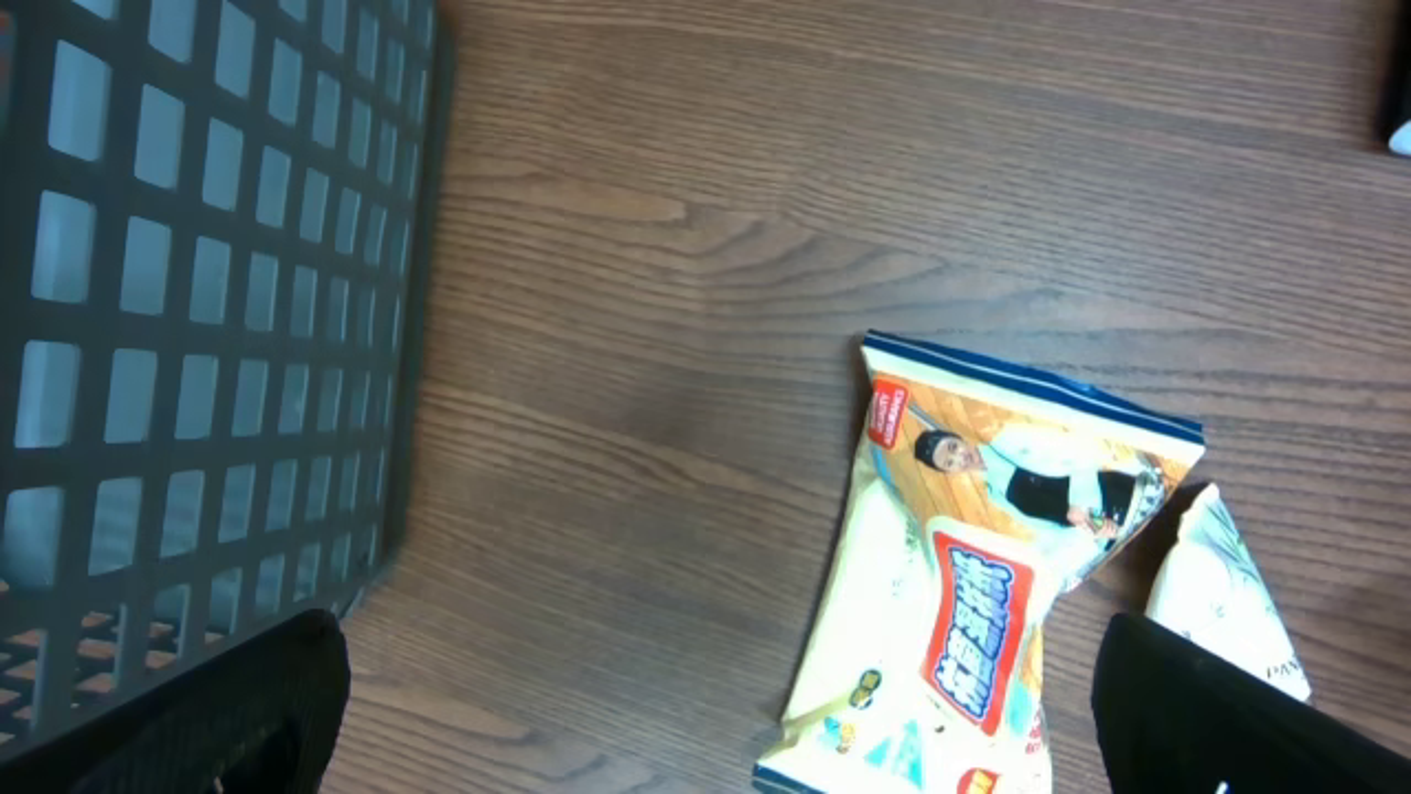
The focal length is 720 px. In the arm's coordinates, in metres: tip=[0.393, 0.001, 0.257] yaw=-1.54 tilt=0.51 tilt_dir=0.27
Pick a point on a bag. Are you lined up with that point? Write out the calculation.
Bag: pixel (1017, 470)
Going straight down, the gripper lands at: (776, 489)
Gap right in the image ≈ 0.099 m
Gap up in the image ≈ 0.014 m
Image right, in the arm's axes = (cos(yaw), sin(yaw)) = (cos(-1.54), sin(-1.54)) = (0.031, -1.000)
Image up, in the arm's axes = (-sin(yaw), cos(yaw)) = (1.000, 0.031)
Move = gap right × image right + gap up × image up = 0.099 × (0.031, -1.000) + 0.014 × (1.000, 0.031) = (0.017, -0.099) m
Goal = tip + move = (0.393, 0.001) + (0.017, -0.099) = (0.410, -0.098) m
Distance to move = √(0.017² + (-0.099)²) = 0.100 m
Lined up (within 0.02 m)? 0.100 ≥ 0.02, so no
